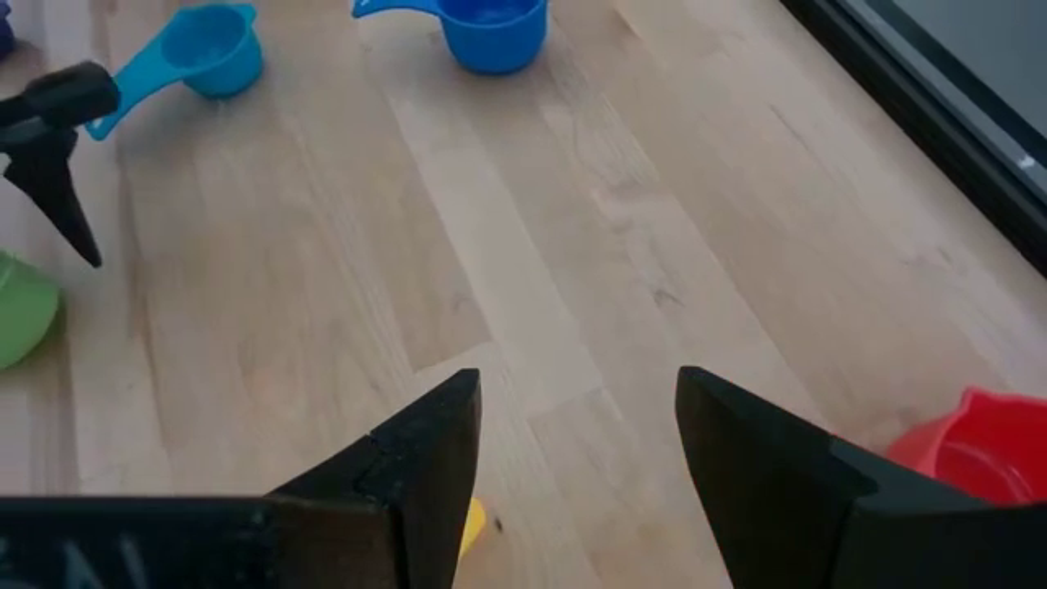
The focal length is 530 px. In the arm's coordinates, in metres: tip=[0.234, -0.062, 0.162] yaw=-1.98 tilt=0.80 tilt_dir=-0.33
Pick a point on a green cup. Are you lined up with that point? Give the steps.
Green cup: at (26, 288)
Going straight down, the gripper lands at: (575, 481)
Error right in the picture ≈ -0.306 m
Error up in the picture ≈ 0.100 m
Picture right, in the arm's axes = (cos(yaw), sin(yaw)) = (cos(-1.98), sin(-1.98)) = (-0.398, -0.917)
Picture up, in the arm's axes = (-sin(yaw), cos(yaw)) = (0.917, -0.398)
Move = error right × picture right + error up × picture up = -0.306 × (-0.398, -0.917) + 0.100 × (0.917, -0.398) = (0.213, 0.241) m
Target = tip + move = (0.234, -0.062) + (0.213, 0.241) = (0.447, 0.179) m
Distance to move = √(0.213² + 0.241²) = 0.322 m
Lined up (within 0.02 m)? 0.322 ≥ 0.02, so no
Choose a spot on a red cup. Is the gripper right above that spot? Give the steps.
Red cup: at (975, 449)
Going straight down, the gripper lands at: (575, 481)
Error right in the picture ≈ 0.196 m
Error up in the picture ≈ 0.014 m
Picture right, in the arm's axes = (cos(yaw), sin(yaw)) = (cos(-1.98), sin(-1.98)) = (-0.398, -0.917)
Picture up, in the arm's axes = (-sin(yaw), cos(yaw)) = (0.917, -0.398)
Move = error right × picture right + error up × picture up = 0.196 × (-0.398, -0.917) + 0.014 × (0.917, -0.398) = (-0.065, -0.185) m
Target = tip + move = (0.234, -0.062) + (-0.065, -0.185) = (0.169, -0.247) m
Distance to move = √((-0.065)² + (-0.185)²) = 0.196 m
Lined up (within 0.02 m)? 0.196 ≥ 0.02, so no
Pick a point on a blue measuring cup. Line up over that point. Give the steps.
Blue measuring cup: at (202, 51)
Going straight down, the gripper lands at: (575, 481)
Error right in the picture ≈ -0.257 m
Error up in the picture ≈ 0.289 m
Picture right, in the arm's axes = (cos(yaw), sin(yaw)) = (cos(-1.98), sin(-1.98)) = (-0.398, -0.917)
Picture up, in the arm's axes = (-sin(yaw), cos(yaw)) = (0.917, -0.398)
Move = error right × picture right + error up × picture up = -0.257 × (-0.398, -0.917) + 0.289 × (0.917, -0.398) = (0.367, 0.121) m
Target = tip + move = (0.234, -0.062) + (0.367, 0.121) = (0.601, 0.059) m
Distance to move = √(0.367² + 0.121²) = 0.386 m
Lined up before the move (within 0.02 m)? 0.386 ≥ 0.02, so no
